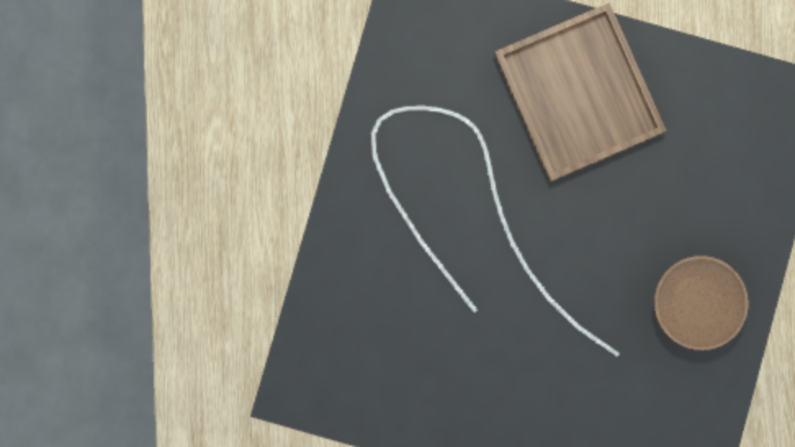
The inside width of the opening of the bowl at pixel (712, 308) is 3 inches.
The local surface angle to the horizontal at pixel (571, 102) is 0 degrees.
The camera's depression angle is 84 degrees.
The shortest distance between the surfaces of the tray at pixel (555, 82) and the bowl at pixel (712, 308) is 4 inches.
